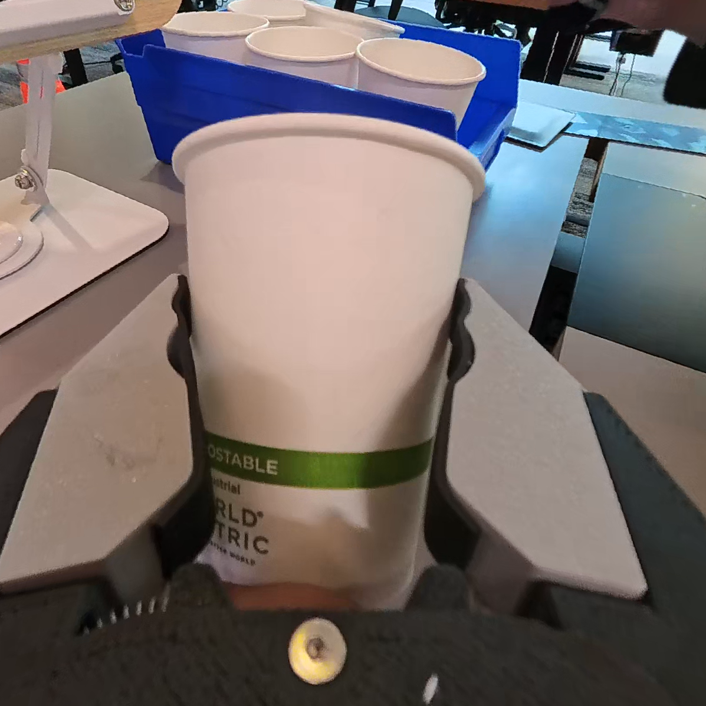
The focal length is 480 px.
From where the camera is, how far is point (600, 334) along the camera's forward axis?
30.9cm

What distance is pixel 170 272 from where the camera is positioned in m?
0.315

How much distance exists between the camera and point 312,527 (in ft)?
0.368

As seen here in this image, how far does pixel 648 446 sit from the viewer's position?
0.254 m

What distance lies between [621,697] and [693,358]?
30.8 centimetres

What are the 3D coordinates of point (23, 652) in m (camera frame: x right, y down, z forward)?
(-0.037, 0.033, 0.053)

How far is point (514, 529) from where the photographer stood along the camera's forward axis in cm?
6.9

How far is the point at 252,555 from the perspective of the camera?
11.5cm

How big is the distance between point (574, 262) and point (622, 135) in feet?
0.931

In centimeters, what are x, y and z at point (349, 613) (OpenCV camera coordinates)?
(-0.1, 2.8, 5.4)

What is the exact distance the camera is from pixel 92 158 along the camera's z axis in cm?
41.7

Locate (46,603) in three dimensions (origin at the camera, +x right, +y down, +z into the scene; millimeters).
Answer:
(-37, 30, 57)

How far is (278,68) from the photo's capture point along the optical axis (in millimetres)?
313

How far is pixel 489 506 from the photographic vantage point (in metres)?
0.072

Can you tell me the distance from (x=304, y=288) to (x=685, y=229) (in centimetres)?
43.2
